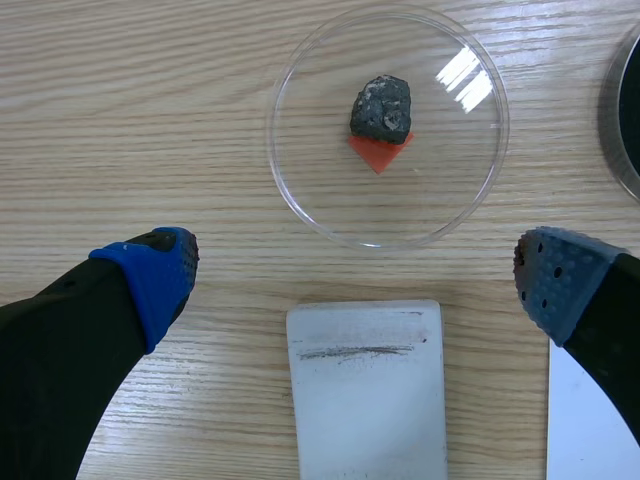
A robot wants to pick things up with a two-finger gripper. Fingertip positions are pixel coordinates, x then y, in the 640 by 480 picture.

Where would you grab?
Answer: [[323, 118], [438, 107]]

